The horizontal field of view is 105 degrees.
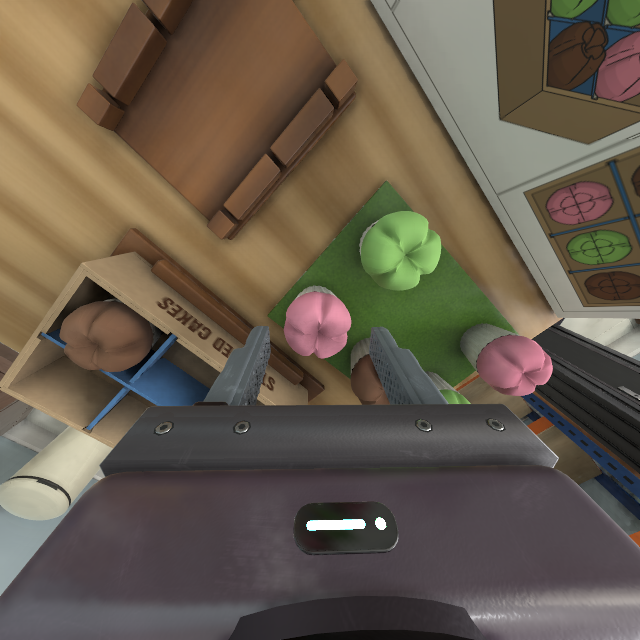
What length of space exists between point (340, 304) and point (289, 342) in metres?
0.045

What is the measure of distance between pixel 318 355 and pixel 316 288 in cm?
5.7

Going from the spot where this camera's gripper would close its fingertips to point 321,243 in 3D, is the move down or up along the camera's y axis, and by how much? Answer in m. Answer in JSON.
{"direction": "up", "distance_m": 0.078}

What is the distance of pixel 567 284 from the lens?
20.6 centimetres

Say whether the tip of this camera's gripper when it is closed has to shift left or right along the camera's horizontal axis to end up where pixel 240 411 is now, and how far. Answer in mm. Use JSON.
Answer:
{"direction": "left", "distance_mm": 24}

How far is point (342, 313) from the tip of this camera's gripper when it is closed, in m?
0.024

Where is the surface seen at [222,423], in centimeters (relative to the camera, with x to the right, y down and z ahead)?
(-2.7, 2.9, 6.8)

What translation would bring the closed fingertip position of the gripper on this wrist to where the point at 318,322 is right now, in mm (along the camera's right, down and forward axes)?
(-1, -11, 1)

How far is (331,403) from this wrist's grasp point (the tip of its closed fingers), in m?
0.139

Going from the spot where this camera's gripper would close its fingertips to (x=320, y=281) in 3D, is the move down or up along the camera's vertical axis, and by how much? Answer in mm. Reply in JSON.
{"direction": "up", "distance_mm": 47}

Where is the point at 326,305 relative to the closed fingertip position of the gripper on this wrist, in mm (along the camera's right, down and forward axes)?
(4, -23, 4)

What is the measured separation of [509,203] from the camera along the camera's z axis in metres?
0.185

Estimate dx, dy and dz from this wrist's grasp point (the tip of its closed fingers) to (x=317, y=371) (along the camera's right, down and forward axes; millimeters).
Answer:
(-3, 41, 95)

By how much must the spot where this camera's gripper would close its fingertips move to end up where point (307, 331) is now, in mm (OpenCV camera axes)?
(-9, -5, 4)

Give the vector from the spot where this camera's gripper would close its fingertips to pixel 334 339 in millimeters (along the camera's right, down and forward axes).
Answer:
(10, 0, 6)

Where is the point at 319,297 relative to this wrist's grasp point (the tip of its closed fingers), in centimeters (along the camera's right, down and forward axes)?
(-0.1, -2.9, 0.9)

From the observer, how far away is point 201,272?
0.698 feet

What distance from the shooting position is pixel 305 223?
200mm

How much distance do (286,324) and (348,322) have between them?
0.150 ft

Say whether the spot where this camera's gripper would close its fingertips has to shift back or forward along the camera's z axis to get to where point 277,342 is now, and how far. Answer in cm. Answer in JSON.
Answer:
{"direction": "forward", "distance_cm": 7.9}
